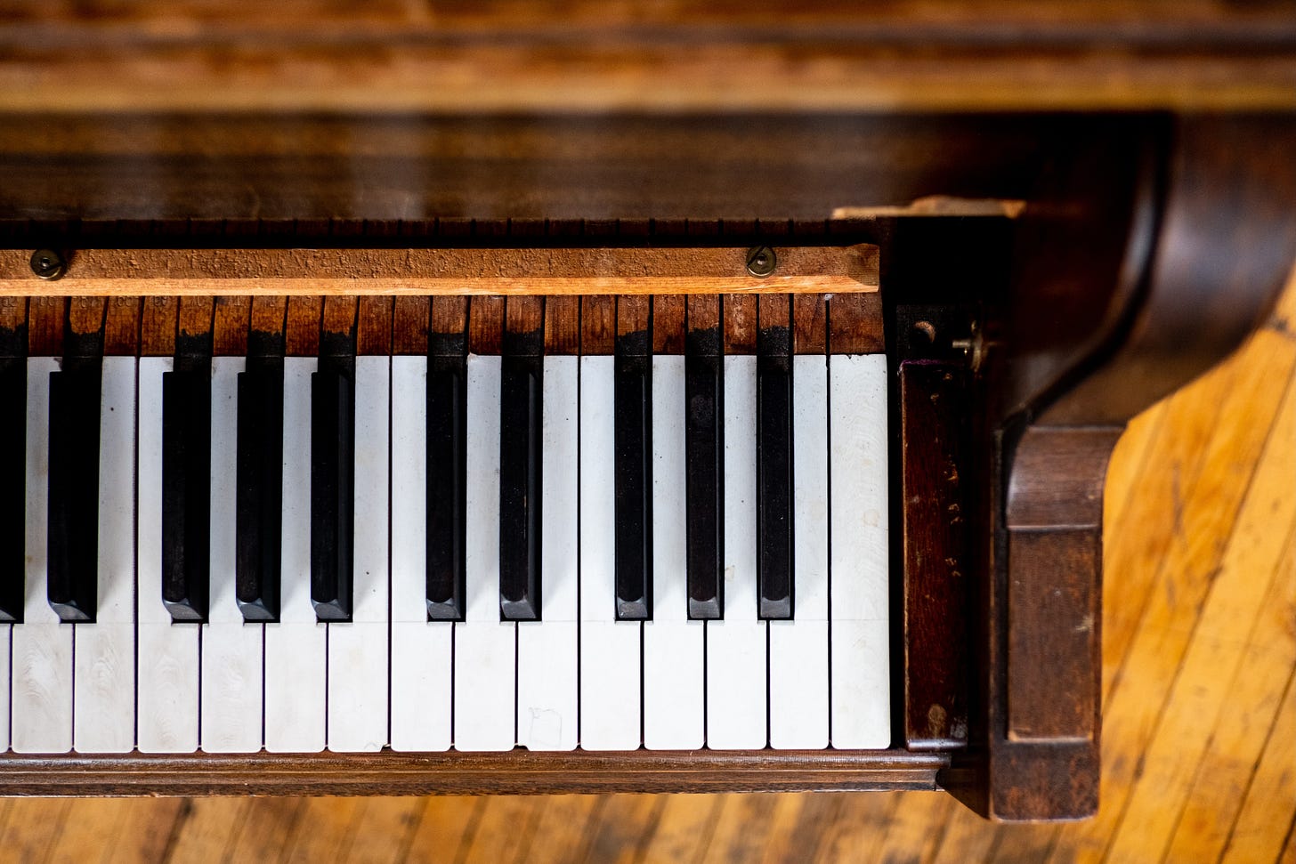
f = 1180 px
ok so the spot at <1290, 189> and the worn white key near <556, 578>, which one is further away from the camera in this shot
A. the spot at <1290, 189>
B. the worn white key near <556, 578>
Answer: B
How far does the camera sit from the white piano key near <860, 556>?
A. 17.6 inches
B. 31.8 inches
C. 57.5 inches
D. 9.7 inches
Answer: A
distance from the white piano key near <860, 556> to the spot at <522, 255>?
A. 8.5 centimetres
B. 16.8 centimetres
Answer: B
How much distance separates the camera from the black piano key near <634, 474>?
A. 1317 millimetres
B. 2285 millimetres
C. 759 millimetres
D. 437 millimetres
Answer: D
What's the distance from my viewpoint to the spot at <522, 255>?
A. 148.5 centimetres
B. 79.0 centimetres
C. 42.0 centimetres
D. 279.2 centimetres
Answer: C
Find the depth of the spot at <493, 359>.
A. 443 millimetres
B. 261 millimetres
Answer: A
